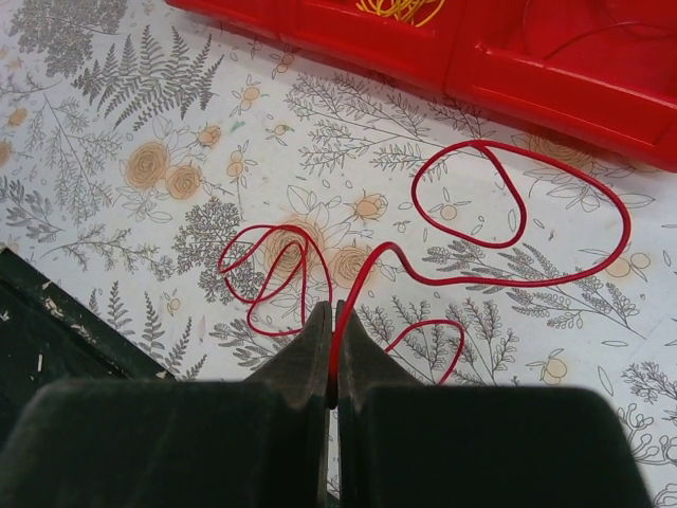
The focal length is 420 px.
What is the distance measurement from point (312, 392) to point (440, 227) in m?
0.19

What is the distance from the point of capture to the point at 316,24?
25.4 cm

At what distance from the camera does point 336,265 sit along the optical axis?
0.829 ft

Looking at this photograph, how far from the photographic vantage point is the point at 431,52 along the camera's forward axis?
0.22 meters

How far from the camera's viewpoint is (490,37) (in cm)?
20.6

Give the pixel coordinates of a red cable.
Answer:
(529, 284)

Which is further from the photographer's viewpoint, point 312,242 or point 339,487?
point 312,242

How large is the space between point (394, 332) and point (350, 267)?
0.153 feet

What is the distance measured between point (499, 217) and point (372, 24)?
0.13 metres

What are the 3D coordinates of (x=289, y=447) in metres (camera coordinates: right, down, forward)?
(-0.006, 0.022, 0.049)

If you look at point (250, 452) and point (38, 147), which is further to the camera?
point (38, 147)

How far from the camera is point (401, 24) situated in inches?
8.86

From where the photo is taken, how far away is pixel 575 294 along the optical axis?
0.21 m

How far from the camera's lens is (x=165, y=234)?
11.70 inches

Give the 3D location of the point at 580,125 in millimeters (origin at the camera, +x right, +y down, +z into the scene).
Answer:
(118, -65, 201)

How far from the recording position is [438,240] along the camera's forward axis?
238 millimetres

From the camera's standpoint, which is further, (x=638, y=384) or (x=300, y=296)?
(x=300, y=296)

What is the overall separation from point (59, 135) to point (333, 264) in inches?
11.19
